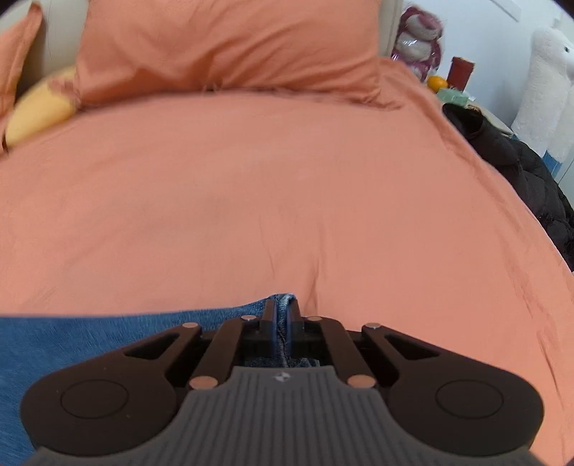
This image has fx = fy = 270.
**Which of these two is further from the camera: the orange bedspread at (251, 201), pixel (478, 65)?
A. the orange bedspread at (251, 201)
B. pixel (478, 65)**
B

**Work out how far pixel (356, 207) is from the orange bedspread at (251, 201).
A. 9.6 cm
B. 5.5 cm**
A

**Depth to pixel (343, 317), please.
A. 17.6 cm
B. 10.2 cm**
A

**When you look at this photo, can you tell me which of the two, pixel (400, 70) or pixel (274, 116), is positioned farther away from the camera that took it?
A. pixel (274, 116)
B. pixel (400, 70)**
B

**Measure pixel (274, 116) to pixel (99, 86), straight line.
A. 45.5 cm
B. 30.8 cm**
B

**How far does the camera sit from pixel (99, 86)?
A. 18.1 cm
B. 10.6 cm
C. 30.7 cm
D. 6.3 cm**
C

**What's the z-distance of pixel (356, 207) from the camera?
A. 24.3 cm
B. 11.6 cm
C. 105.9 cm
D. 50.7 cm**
A

